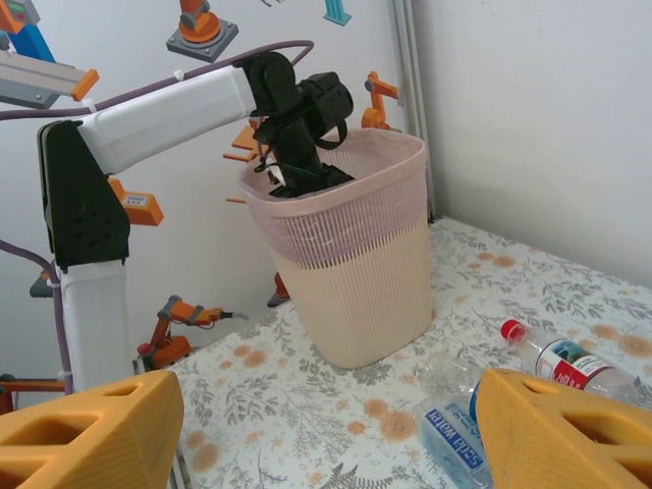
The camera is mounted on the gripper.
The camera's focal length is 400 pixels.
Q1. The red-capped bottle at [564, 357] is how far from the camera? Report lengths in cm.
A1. 47.4 centimeters

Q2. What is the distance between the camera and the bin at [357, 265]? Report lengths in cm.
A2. 51.3 centimeters

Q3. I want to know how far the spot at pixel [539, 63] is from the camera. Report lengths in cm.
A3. 67.5 centimeters

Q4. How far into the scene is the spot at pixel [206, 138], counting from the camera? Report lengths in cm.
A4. 72.0 centimeters

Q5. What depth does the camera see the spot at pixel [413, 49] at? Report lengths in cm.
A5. 84.7 centimeters

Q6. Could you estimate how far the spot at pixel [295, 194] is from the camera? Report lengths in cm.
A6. 55.0 centimeters

